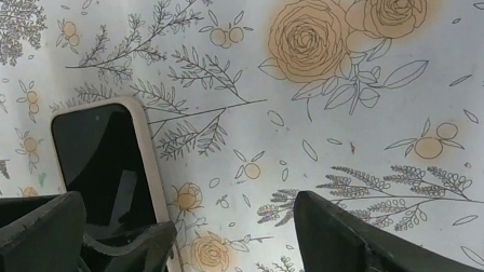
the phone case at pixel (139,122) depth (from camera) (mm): 260
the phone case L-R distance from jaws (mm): 29 to the left
